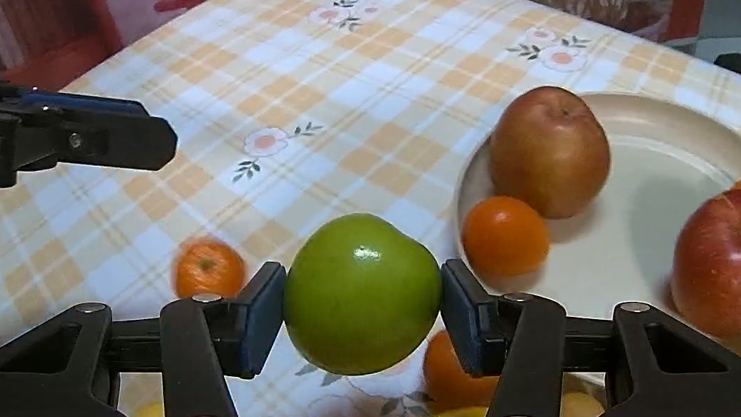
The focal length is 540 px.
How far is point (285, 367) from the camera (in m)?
0.229
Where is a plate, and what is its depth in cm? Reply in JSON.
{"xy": [660, 129], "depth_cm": 29.2}
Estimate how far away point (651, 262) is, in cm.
23.8
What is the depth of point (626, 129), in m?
0.299
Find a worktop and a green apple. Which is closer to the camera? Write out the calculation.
Worktop: pixel (388, 79), depth ≈ 39.3 cm
Green apple: pixel (361, 293), depth ≈ 12.0 cm
Compare the depths: 12.0 < 39.3
Answer: green apple
